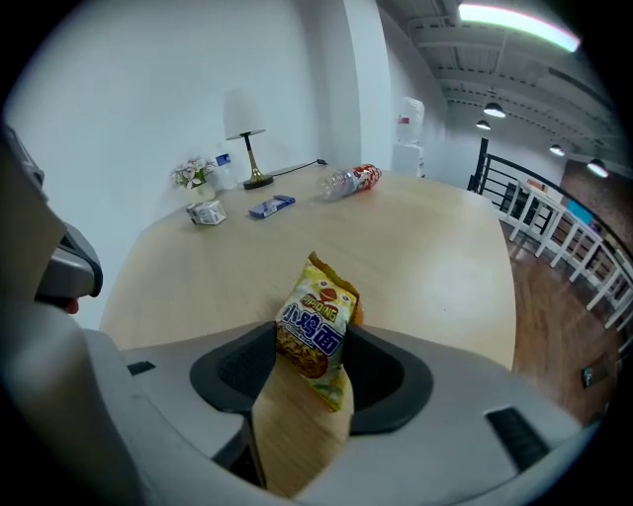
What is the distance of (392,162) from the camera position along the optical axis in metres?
1.24

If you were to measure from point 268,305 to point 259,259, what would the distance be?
80 millimetres

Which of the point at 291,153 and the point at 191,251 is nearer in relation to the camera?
the point at 191,251

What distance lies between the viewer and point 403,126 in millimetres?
1031

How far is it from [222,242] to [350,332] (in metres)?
0.27

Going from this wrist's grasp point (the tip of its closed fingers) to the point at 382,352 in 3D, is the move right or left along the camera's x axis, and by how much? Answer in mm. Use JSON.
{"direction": "right", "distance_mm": 39}

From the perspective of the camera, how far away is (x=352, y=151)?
35.89 inches

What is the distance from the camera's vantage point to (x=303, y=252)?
0.21m

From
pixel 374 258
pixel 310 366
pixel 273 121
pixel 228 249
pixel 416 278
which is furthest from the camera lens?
pixel 273 121

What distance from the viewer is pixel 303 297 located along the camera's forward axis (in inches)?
3.92

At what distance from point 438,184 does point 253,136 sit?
86.8 centimetres

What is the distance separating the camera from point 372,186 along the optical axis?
1.234 ft

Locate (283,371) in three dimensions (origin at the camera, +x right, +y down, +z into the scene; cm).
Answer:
(-2.2, 9.4, 9.8)

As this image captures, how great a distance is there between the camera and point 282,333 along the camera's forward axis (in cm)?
9.1

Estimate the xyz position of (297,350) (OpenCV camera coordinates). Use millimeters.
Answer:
(-9, 62, 84)

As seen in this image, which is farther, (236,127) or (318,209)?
(236,127)

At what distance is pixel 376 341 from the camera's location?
2.58 inches

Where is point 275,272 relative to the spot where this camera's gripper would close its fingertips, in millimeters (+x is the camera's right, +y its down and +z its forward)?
(-39, -27, 77)

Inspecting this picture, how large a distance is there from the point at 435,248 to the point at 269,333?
232mm

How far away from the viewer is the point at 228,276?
18.7 cm

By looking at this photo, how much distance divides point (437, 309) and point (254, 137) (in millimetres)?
950

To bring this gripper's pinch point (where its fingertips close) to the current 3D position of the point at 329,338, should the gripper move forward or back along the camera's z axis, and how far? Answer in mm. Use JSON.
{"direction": "back", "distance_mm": 23}

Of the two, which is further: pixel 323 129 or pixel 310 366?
pixel 323 129

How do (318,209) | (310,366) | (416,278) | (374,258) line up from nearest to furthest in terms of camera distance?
(310,366), (416,278), (374,258), (318,209)

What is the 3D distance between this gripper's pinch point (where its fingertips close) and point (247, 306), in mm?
75

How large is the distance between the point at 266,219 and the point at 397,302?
0.28 meters

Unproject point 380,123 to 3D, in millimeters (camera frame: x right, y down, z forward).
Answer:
(520, -983, 868)
